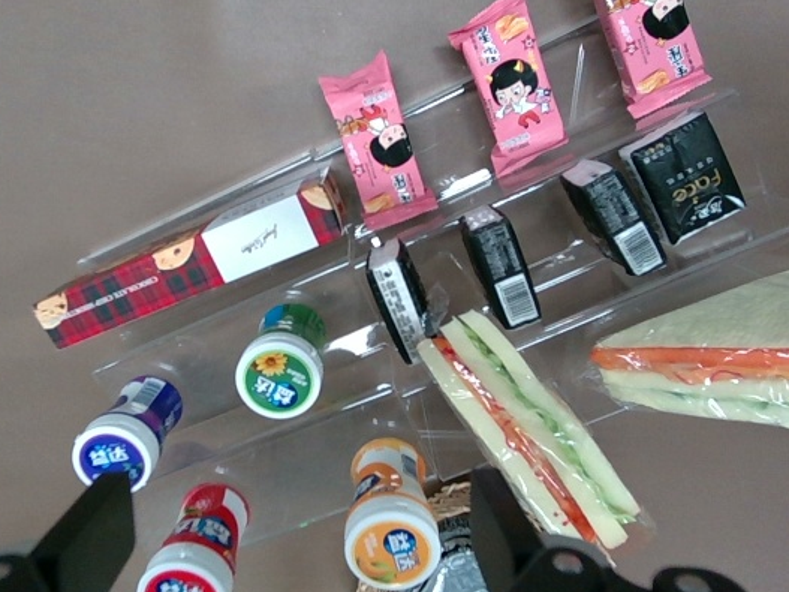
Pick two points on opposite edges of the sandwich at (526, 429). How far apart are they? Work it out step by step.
Actual span ≈ 14.7 cm
Endpoints: (450, 323), (610, 547)
Span in pixels = sqrt((610 - 450)^2 + (547 - 323)^2) = 275 px
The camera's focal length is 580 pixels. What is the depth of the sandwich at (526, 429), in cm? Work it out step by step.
Depth = focal length * actual span / span in pixels = 580 * 14.7 / 275 = 31.0 cm
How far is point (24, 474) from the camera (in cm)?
59.8
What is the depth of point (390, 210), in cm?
45.1
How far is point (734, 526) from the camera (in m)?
0.577
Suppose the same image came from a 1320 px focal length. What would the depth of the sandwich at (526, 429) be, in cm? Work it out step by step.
Depth = focal length * actual span / span in pixels = 1320 * 14.7 / 275 = 70.6 cm
